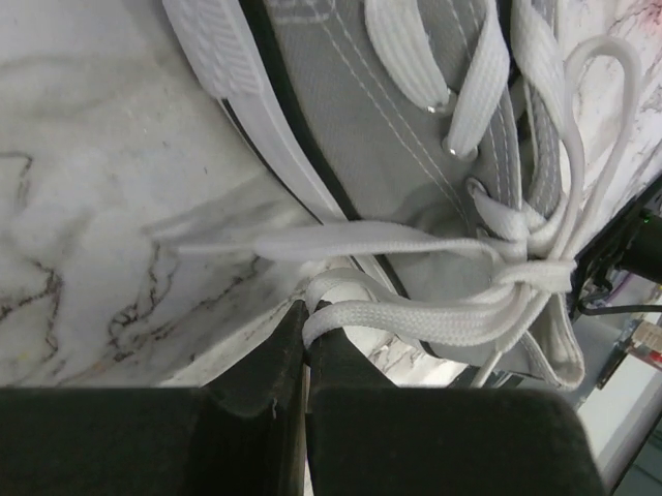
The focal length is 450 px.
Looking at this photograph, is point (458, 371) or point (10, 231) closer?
point (10, 231)

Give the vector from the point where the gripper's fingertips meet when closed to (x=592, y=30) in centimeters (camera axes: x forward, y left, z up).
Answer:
(7.6, -13.8, 13.1)

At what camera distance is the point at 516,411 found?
0.032m

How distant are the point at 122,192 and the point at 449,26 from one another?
0.079m

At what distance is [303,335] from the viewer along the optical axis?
0.110 metres

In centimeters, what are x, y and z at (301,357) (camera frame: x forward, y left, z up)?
(10.0, 0.7, -2.4)

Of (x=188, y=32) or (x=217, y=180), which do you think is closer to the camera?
(x=188, y=32)

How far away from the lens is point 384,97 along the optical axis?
0.097 metres

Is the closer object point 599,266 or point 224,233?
point 224,233

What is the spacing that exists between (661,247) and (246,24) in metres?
0.475

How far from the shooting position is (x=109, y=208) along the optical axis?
0.340 feet

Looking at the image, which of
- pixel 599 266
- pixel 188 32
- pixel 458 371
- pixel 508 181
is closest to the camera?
pixel 188 32

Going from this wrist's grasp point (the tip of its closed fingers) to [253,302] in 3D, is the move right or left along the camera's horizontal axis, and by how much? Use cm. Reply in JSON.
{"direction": "left", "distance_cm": 2.0}

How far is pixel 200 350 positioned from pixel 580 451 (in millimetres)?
126

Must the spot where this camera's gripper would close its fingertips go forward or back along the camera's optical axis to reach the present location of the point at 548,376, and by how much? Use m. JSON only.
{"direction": "forward", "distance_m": 0.035}

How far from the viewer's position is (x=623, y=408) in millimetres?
2248

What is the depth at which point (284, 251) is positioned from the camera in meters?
0.112

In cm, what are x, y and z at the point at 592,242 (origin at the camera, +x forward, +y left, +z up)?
(41.1, -24.2, 0.5)

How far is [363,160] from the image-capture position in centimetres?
10.9

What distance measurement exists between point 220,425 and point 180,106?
85 millimetres

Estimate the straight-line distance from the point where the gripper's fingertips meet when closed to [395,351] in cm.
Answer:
9.9

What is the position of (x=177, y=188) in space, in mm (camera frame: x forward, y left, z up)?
(113, 39, 15)

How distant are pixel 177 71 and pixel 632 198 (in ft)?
1.554

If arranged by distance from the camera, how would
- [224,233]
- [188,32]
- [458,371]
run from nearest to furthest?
1. [188,32]
2. [224,233]
3. [458,371]

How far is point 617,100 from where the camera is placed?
11.44 inches

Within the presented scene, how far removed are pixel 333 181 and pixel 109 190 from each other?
0.171 ft

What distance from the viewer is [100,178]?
9.9cm
